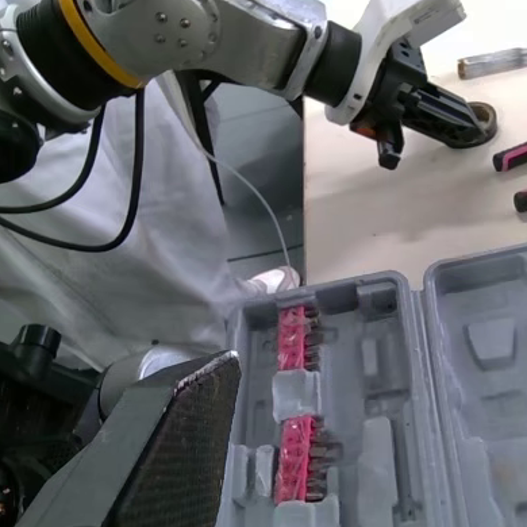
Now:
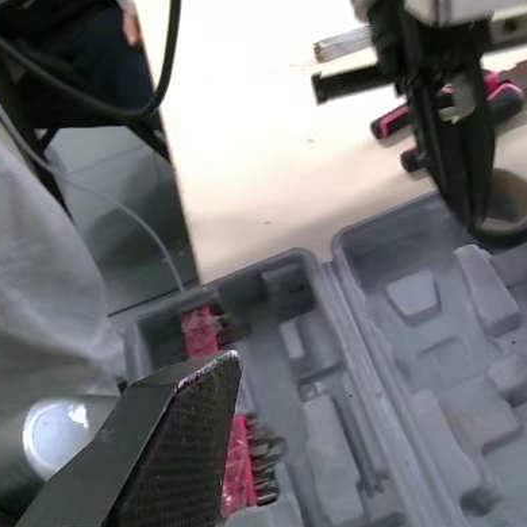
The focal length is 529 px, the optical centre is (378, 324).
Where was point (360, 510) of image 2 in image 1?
out of view
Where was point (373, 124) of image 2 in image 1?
[496, 156]
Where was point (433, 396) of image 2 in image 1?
[482, 445]
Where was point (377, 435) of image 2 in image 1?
[422, 468]
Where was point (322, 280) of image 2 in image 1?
[409, 307]
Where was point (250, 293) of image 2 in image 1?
[343, 303]
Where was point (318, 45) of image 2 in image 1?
[462, 61]
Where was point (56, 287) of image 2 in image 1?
[189, 232]
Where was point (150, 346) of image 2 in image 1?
[249, 331]
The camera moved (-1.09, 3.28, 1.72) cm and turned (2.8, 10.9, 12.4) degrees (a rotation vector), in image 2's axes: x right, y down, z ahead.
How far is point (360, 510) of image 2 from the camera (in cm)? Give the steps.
Match in image 1: out of view, so can't triangulate
Depth: about 23.1 cm
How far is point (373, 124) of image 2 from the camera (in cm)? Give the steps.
Match in image 1: (496, 156)
Lens distortion: small
Without the rotation = (496, 156) rotated by (-2.8, -10.9, -12.4) degrees = (359, 177)
Shift in y = 177 - 124 = 53 px
Pixels from centre = 177 - 324 = -147 px
Depth = (focal length * move down - pixels from centre * move ahead) / shift = (529 * 3.28 - (-147) * 1.72) / 53 = (1735.12 - (-252.84)) / 53 = 1987.96 / 53 = 37.5 cm
